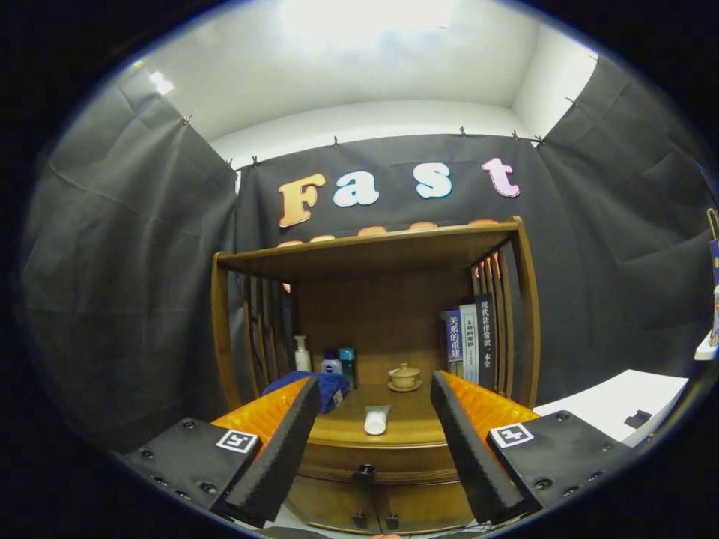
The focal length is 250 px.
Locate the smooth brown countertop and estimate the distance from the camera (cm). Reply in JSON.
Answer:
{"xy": [407, 426], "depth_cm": 40.6}

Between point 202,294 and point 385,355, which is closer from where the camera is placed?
point 385,355

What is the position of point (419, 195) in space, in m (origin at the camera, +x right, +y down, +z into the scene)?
(0.325, -0.474, 1.268)

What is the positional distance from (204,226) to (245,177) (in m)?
0.563

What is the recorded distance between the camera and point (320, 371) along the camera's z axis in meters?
0.725

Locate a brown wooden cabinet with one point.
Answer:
(377, 508)

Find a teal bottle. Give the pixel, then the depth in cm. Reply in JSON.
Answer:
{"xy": [347, 365], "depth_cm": 70.7}

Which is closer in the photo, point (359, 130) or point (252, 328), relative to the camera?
point (252, 328)

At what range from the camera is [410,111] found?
152.3cm

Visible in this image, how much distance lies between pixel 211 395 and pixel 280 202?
4.317 ft

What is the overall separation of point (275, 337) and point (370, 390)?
13.72 inches

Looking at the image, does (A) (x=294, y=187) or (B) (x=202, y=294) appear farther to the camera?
(A) (x=294, y=187)

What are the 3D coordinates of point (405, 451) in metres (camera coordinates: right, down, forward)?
(0.077, 0.379, 0.322)

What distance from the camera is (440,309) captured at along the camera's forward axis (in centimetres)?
73.5

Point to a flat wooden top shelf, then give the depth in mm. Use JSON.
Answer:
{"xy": [369, 251], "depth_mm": 492}

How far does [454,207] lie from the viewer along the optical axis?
1.211 meters

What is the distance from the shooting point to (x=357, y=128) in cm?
154.0

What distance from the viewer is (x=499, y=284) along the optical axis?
19.34 inches

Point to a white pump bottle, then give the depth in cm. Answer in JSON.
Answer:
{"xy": [302, 355], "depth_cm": 75.4}

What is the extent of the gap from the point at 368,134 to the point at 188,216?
1.324 m

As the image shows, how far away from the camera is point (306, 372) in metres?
0.714

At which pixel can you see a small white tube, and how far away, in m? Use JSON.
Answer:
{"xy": [376, 420], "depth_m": 0.383}

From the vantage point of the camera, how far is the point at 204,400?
82.5 centimetres
